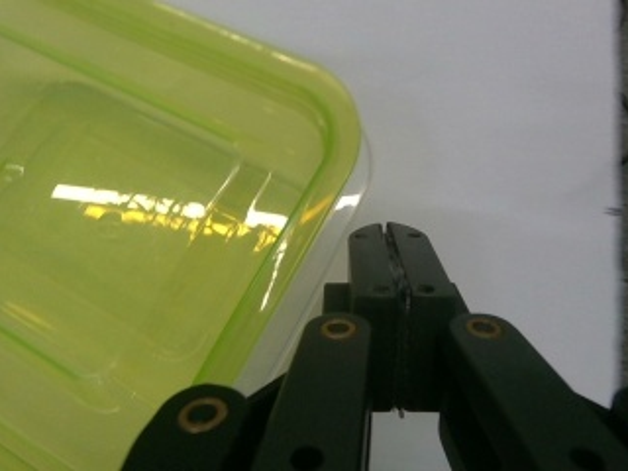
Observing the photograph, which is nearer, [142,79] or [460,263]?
[460,263]

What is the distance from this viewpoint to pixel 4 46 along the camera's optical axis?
20.3 centimetres

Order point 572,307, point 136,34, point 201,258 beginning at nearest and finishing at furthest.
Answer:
point 572,307 < point 201,258 < point 136,34

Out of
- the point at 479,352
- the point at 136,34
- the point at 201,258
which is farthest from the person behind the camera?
the point at 136,34

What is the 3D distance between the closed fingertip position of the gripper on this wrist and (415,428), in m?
0.062

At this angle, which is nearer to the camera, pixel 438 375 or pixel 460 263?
pixel 438 375

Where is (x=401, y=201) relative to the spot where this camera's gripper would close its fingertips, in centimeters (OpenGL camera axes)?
(1.4, 1.9, -4.5)

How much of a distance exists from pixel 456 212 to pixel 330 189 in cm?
4.7

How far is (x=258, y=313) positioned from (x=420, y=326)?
0.278 feet

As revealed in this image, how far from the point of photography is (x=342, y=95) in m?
0.170

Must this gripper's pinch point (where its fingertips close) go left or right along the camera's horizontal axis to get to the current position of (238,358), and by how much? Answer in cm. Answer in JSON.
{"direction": "left", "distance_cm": 4.3}

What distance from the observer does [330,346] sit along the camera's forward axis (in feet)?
0.227

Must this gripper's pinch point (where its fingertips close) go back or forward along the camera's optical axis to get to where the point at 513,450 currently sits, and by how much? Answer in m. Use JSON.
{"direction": "back", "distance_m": 0.061}

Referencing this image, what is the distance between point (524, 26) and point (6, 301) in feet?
0.746

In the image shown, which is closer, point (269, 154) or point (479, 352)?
point (479, 352)

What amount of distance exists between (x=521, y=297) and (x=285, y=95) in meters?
0.121

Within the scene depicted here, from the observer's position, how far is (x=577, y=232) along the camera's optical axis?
0.475 ft

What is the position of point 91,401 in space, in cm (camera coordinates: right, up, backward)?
(-7.3, -5.5, -14.7)

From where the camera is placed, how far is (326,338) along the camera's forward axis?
0.233 ft

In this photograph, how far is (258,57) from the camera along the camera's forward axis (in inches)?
7.04

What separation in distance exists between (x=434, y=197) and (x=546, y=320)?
5.7 cm

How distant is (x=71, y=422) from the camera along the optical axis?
14.3cm

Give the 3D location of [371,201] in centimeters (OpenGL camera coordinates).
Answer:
(2.2, 1.3, -15.8)

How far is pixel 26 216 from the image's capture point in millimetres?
179

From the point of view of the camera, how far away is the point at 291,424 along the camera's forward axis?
53 mm

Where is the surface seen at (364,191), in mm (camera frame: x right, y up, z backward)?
(19, 17, -160)

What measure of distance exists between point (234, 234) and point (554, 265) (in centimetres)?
11.8
